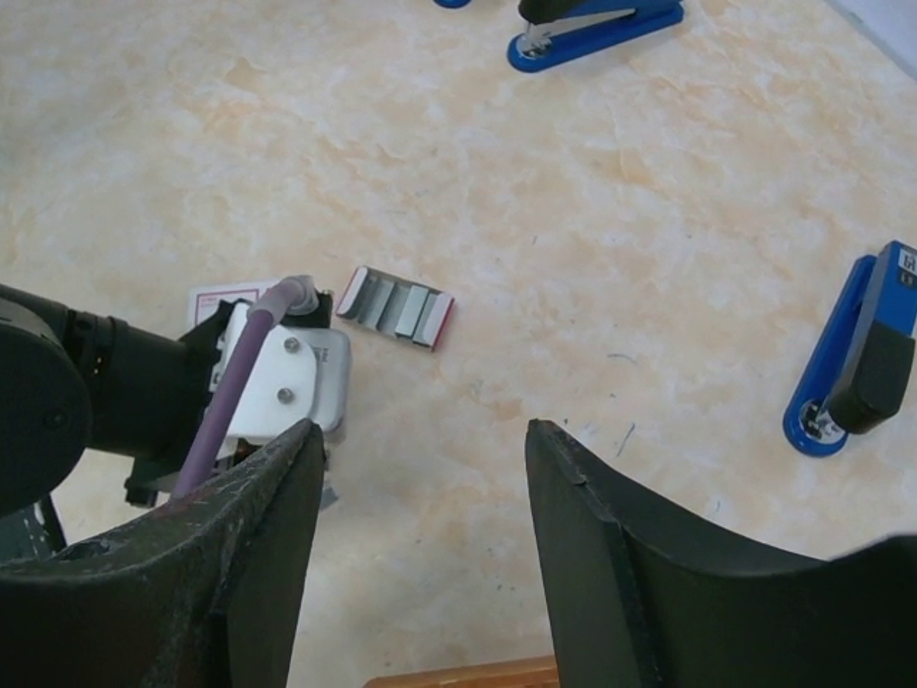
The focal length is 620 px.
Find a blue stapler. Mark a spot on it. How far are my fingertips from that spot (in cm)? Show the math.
Where the fingertips would meet: at (426, 433), depth: about 14.9 cm
Blue stapler: at (850, 393), depth: about 33.5 cm
Forward = object depth - fingertip depth = 33.5 - 14.9 = 18.6 cm
Right of the fingertips: about 22.6 cm
Down from the fingertips: about 0.4 cm
Straight-line distance = sqrt(forward^2 + right^2 + down^2) = sqrt(18.6^2 + 22.6^2 + 0.4^2) = 29.3 cm
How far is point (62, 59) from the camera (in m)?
0.52
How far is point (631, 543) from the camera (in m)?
0.08
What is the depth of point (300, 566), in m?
0.12
